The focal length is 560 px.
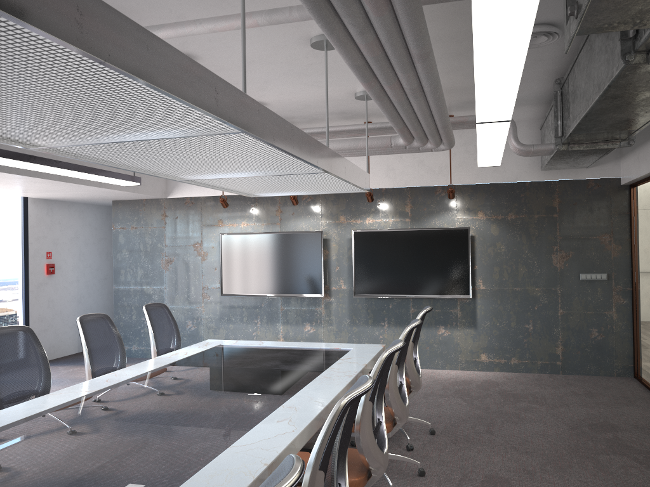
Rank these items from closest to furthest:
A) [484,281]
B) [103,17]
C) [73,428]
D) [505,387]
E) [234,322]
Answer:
[103,17] < [73,428] < [505,387] < [484,281] < [234,322]

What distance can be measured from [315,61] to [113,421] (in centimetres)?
336

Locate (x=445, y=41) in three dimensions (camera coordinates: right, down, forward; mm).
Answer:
(977, -1633, 4548)

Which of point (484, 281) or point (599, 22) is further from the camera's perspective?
point (484, 281)

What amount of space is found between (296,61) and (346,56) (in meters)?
1.84

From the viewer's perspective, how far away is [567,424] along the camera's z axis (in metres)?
5.29

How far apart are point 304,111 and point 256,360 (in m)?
3.26

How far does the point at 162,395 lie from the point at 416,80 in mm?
2704

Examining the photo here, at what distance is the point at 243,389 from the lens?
3.81m

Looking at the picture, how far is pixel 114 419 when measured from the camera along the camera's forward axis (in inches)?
125

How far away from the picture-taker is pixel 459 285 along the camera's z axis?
7.56 meters

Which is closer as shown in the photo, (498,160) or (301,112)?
(498,160)

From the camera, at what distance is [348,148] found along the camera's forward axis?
6301mm

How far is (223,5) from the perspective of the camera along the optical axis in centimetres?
381

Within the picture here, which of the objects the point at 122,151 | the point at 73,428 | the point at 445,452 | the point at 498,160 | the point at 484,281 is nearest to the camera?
the point at 73,428

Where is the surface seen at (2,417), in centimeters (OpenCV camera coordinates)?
(-186, 100, 324)

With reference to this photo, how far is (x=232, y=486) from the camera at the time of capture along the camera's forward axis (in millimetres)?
2234

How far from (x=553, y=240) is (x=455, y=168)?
5.21 ft

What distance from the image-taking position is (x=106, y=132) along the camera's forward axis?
115 inches

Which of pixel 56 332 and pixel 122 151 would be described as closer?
pixel 122 151

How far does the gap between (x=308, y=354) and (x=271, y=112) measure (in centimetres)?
252

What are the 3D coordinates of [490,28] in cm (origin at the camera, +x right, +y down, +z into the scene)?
(58, -75, 197)

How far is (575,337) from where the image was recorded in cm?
729
